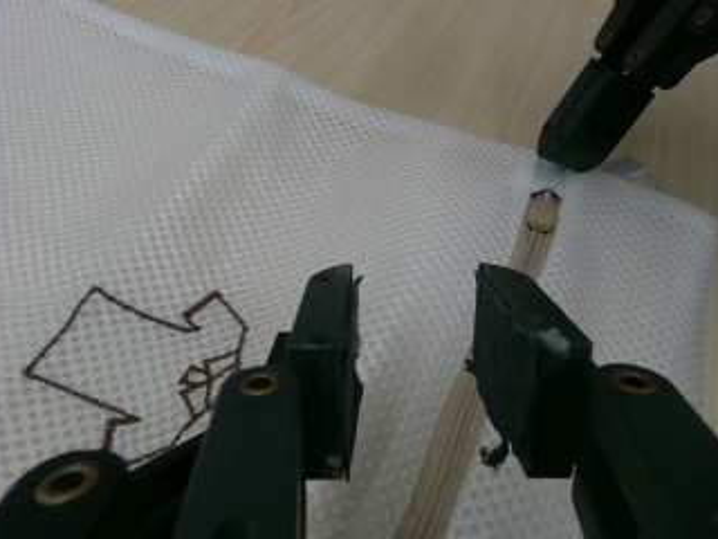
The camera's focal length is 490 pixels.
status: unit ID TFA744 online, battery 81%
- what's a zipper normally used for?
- It's used to open and close things like bags or clothing.
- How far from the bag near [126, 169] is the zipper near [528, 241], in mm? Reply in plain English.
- It's about 167 millimetres.
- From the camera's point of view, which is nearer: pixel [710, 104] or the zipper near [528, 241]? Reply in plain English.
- Closer: the zipper near [528, 241]
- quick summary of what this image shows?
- Black gripper jaws are over a white mesh item with a tan zipper and a brown outline design, on a light wood-look surface, with another black gripper part at the top right.
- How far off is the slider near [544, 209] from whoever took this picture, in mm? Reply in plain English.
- The depth is 198 millimetres.
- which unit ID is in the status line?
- TFA744
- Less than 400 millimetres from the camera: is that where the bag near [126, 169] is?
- yes
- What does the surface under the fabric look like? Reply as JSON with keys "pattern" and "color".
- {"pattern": "wood grain", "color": "light tan"}
